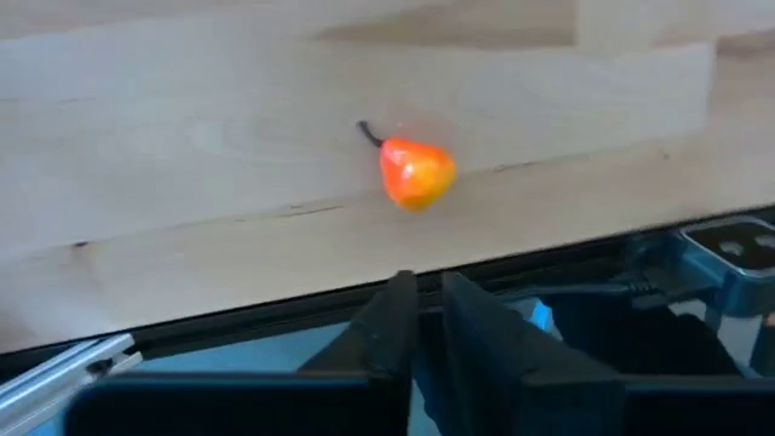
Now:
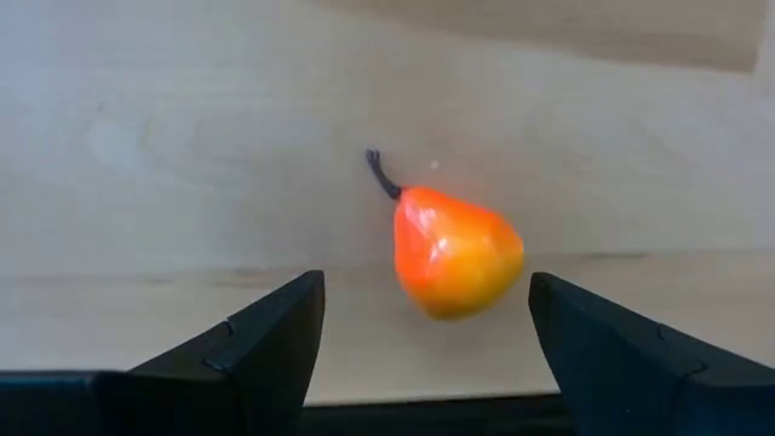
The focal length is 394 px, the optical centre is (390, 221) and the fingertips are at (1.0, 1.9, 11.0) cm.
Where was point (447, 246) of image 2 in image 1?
[412, 168]
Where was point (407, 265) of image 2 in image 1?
[391, 183]
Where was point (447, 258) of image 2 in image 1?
[412, 174]
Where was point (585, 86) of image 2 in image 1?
[479, 66]
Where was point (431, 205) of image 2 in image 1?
[401, 147]
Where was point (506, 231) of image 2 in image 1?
[444, 155]
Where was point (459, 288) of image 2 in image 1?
[422, 190]
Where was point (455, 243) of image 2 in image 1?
[416, 165]
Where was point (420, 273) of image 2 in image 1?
[399, 186]
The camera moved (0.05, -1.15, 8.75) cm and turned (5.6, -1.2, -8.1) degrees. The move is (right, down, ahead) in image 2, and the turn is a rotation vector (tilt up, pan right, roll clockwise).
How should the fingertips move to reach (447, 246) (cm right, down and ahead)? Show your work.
Match in image 1: (412, 168)
Lens distortion: small
Corrected for the turn = (412, 168) rotated by (-5.6, 1.2, 8.1) degrees = (425, 211)
Parallax in y = 211 - 246 = -35 px
Pixels from centre = 211 - 221 = -10 px
Depth = (focal length · move down - pixels from centre · move ahead) / parallax = (394 · (-1.15) - (-10) · 8.75) / (-35) = (-453.1 - (-87.5)) / (-35) = -365.6 / (-35) = 10.4 cm
Right of the camera = (x - centre x) · depth / focal length = (447 - 390) · 10.4 / 394 = 1.5 cm
Down from the camera = (y - centre y) · depth / focal length = (246 - 221) · 10.4 / 394 = 0.7 cm
From the fingertips = (right, down, depth) - fingertips = (1.5, 0.7, 10.4) - (1.0, 1.9, 11.0) = (0.5, -1.2, -0.6) cm
Between the fingers? maybe
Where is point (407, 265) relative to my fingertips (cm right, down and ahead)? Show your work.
Match in image 1: (391, 183)
Lens distortion: small
Corrected for the turn = (391, 183) rotated by (-5.6, 1.2, 8.1) degrees = (402, 223)
Parallax in y = 223 - 265 = -42 px
Pixels from centre = 223 - 221 = 2 px
Depth = (focal length · move down - pixels from centre · move ahead) / parallax = (394 · (-1.15) - 2 · 8.75) / (-42) = (-453.1 - 17.5) / (-42) = -470.6 / (-42) = 11.2 cm
Right of the camera = (x - centre x) · depth / focal length = (407 - 390) · 11.2 / 394 = 0.5 cm
Down from the camera = (y - centre y) · depth / focal length = (265 - 221) · 11.2 / 394 = 1.3 cm
From the fingertips = (right, down, depth) - fingertips = (0.5, 1.3, 11.2) - (1.0, 1.9, 11.0) = (-0.5, -0.6, 0.2) cm
Between the fingers? yes
